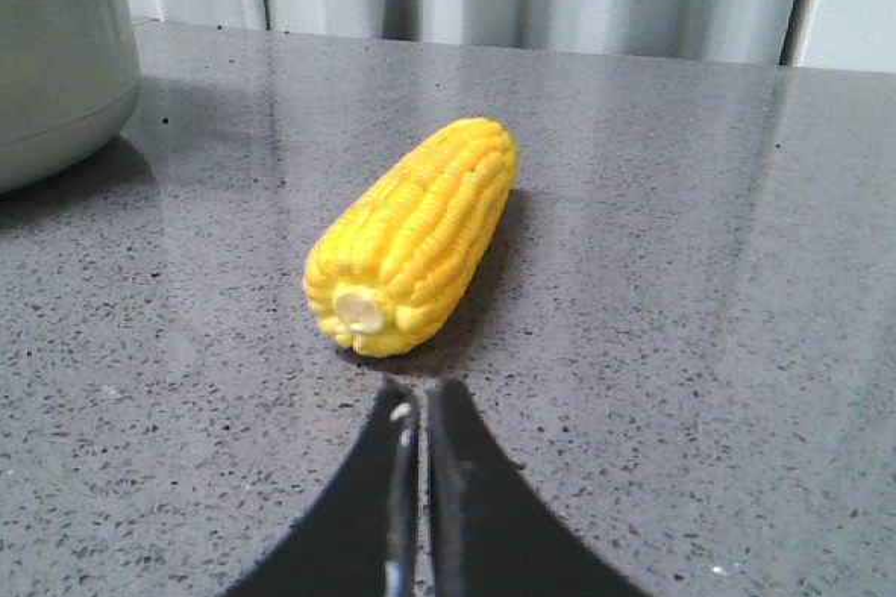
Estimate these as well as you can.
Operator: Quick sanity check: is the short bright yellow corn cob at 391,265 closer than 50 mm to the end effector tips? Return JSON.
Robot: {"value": false}
